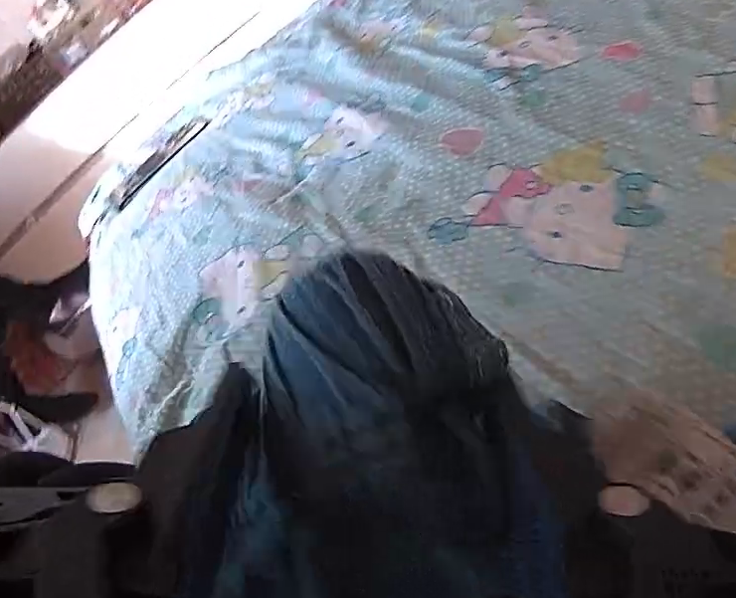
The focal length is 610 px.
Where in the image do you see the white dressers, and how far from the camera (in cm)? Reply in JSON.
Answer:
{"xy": [55, 134], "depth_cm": 133.5}

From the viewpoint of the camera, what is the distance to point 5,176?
128.7 centimetres

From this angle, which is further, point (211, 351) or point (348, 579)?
point (211, 351)

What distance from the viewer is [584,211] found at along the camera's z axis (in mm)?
302

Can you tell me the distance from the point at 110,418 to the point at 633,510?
142.9 centimetres

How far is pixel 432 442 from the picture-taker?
12.4 cm

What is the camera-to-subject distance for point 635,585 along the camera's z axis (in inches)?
2.50

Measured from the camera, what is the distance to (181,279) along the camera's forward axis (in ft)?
1.572

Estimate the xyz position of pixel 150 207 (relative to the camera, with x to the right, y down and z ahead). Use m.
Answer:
(-0.236, -0.096, 0.629)

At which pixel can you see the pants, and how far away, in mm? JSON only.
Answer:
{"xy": [373, 473], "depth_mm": 124}

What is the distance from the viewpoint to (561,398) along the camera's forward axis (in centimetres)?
24.2

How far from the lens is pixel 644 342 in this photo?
236 mm

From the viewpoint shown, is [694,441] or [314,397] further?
[694,441]

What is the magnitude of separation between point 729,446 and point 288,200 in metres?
0.380

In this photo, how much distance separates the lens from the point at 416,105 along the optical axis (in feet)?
1.524

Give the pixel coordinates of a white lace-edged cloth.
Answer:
(681, 463)

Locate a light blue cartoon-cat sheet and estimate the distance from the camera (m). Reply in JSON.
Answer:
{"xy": [721, 134], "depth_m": 0.275}

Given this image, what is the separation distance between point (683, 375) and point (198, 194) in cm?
47.4

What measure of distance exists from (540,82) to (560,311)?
0.660 feet

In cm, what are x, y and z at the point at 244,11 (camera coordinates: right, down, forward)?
(-33.2, -75.6, 146.9)

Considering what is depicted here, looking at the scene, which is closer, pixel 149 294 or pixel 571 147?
pixel 571 147
